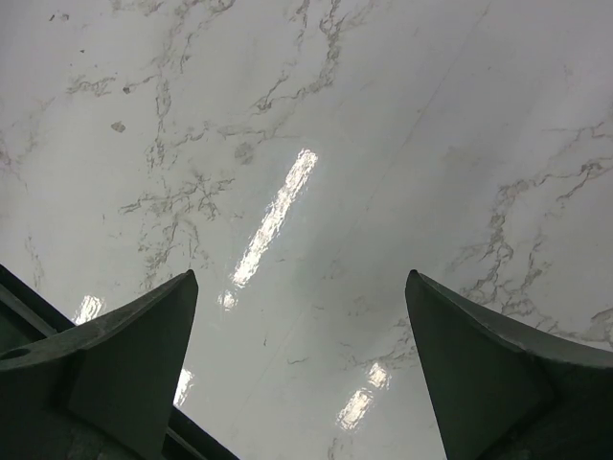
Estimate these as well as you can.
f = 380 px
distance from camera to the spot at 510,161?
18.9 cm
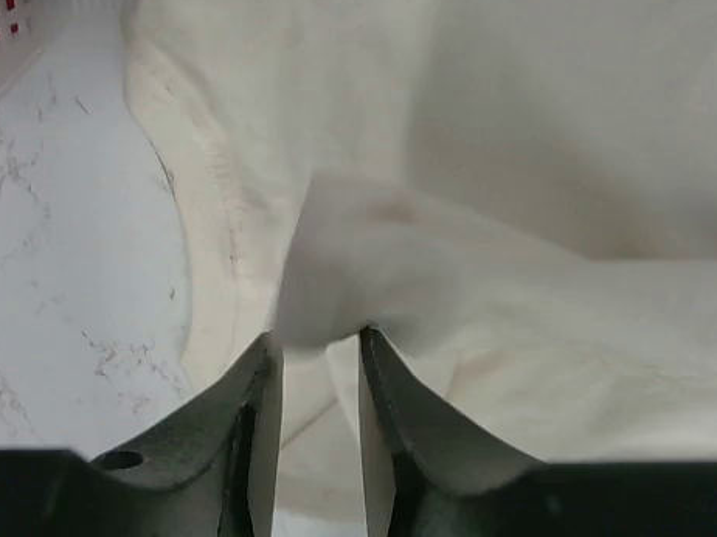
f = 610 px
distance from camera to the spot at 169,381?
31.4 cm
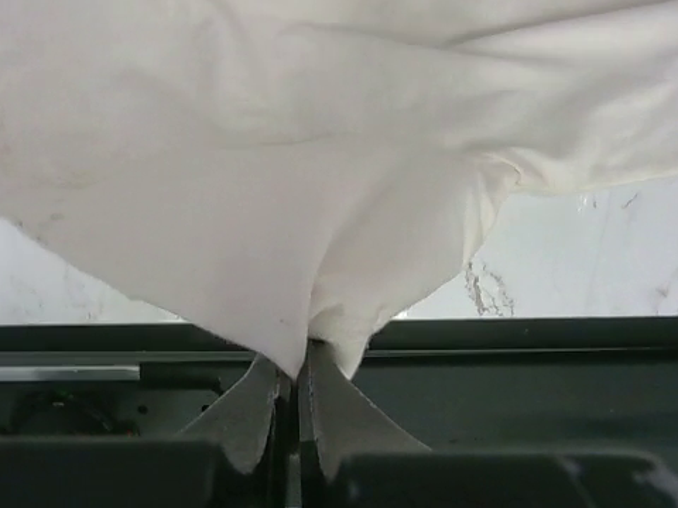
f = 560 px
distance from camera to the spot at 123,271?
30.8 cm
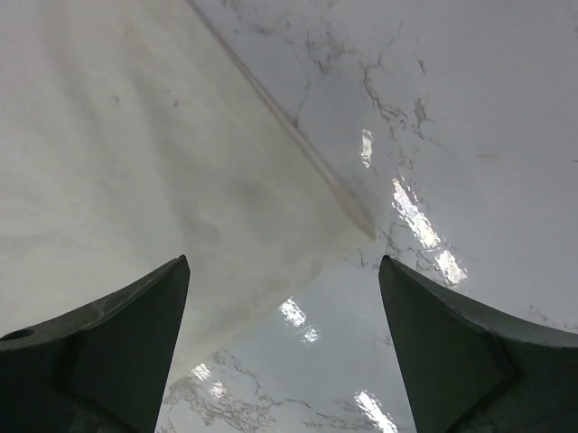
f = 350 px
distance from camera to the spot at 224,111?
18.5 cm
